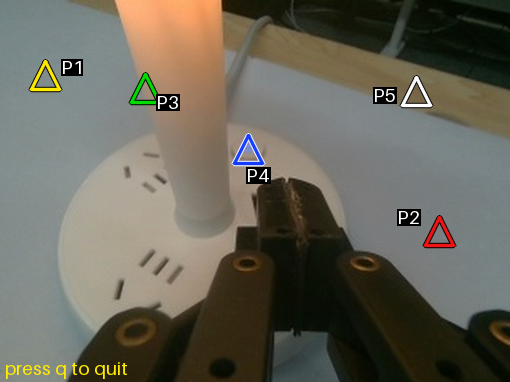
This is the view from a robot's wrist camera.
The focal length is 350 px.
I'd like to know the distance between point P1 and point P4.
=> The distance is about 0.185 meters.
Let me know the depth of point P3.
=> Close to 0.087 meters.
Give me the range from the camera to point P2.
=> Estimated at 0.173 meters.
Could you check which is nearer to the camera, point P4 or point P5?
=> Closer: point P4
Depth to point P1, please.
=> Close to 0.249 meters.
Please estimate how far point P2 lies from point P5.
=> That's roughly 0.161 meters.
